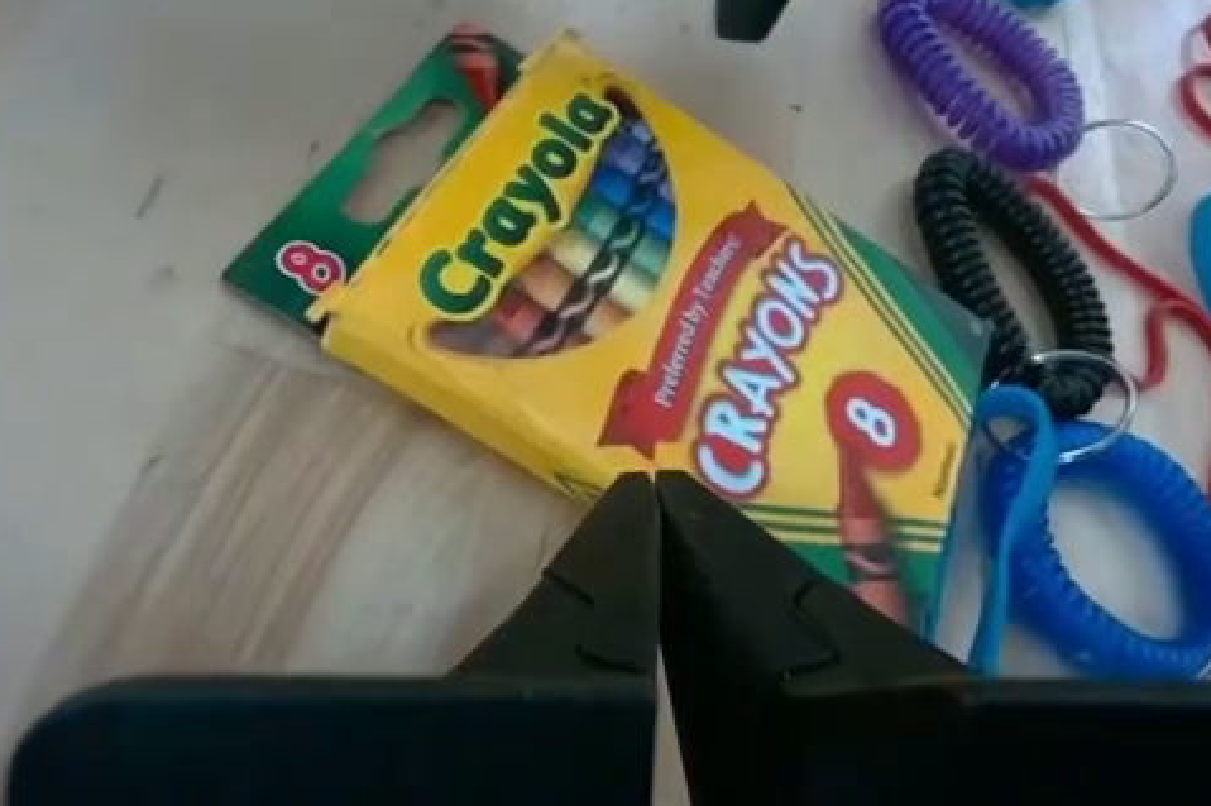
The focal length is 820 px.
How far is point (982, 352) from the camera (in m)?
0.148
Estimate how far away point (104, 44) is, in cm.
12.6
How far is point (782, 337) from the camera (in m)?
0.132
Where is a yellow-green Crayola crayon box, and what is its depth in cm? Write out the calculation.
Position in the image: (610, 299)
Edges: (432, 181), (946, 531)
Apparent size = sqrt((946 - 432)^2 + (531 - 181)^2) = 622 px
Actual size ≈ 9.6 cm
Distance = focal length * actual size / apparent size = 820 * 9.6 / 622 = 12.7 cm
